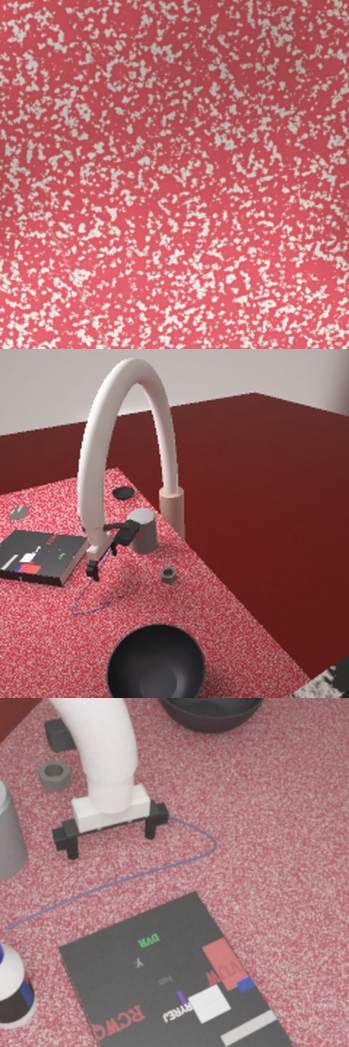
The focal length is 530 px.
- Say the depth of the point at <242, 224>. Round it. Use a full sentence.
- The camera is separated from the point at <242, 224> by 14 centimetres.
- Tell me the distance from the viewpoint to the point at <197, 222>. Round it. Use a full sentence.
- The camera is separated from the point at <197, 222> by 14 centimetres.
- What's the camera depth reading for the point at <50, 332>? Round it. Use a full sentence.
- The distance between the camera and the point at <50, 332> comes out to 14 centimetres.
